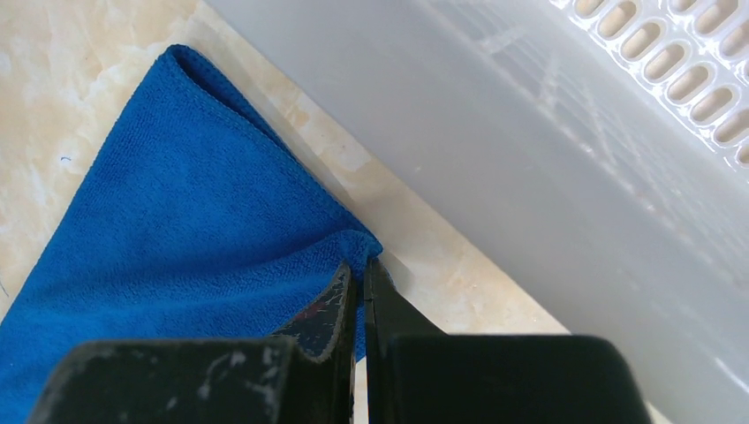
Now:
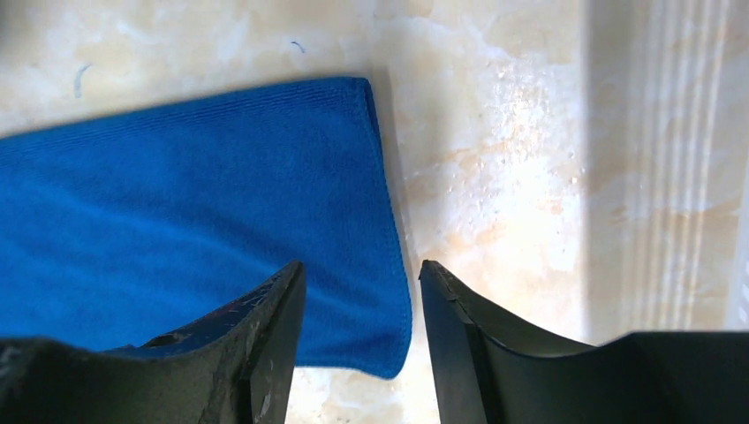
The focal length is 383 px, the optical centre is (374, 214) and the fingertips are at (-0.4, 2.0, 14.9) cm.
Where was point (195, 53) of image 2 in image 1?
[30, 214]
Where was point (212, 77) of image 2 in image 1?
[47, 223]
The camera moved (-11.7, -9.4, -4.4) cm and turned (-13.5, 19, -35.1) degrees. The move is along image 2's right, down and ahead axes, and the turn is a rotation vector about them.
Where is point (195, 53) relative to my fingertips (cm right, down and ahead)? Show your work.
Same point in image 1: (30, 214)
Lens distortion: small
Corrected for the turn = (30, 214) rotated by (13.5, -19, 35.1) degrees = (-228, -295)
Parallax in x = -228 - 195 = -423 px
Pixels from centre = -228 - 374 = -602 px
Depth = (focal length * move right - pixels from centre * move ahead) / parallax = (383 * (-11.7) - (-602) * (-4.4)) / (-423) = (-4481.1 - 2648.8) / (-423) = -7129.9 / (-423) = 16.9 cm
Right of the camera = (x - centre x) * depth / focal length = (195 - 374) * 16.9 / 383 = -7.9 cm
Down from the camera = (y - centre y) * depth / focal length = (53 - 214) * 16.9 / 383 = -7.1 cm
From the fingertips = (right, down, depth) - fingertips = (-7.9, -7.1, 16.9) - (-0.4, 2.0, 14.9) = (-7.5, -9.1, 2.0) cm
Between the fingers? no
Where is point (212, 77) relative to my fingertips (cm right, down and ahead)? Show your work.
Same point in image 1: (47, 223)
Lens distortion: small
Corrected for the turn = (47, 223) rotated by (13.5, -19, 35.1) degrees = (-196, -252)
Parallax in x = -196 - 212 = -408 px
Pixels from centre = -196 - 374 = -570 px
Depth = (focal length * move right - pixels from centre * move ahead) / parallax = (383 * (-11.7) - (-570) * (-4.4)) / (-408) = (-4481.1 - 2508) / (-408) = -6989.1 / (-408) = 17.1 cm
Right of the camera = (x - centre x) * depth / focal length = (212 - 374) * 17.1 / 383 = -7.2 cm
Down from the camera = (y - centre y) * depth / focal length = (77 - 214) * 17.1 / 383 = -6.1 cm
From the fingertips = (right, down, depth) - fingertips = (-7.2, -6.1, 17.1) - (-0.4, 2.0, 14.9) = (-6.8, -8.1, 2.2) cm
Between the fingers? no
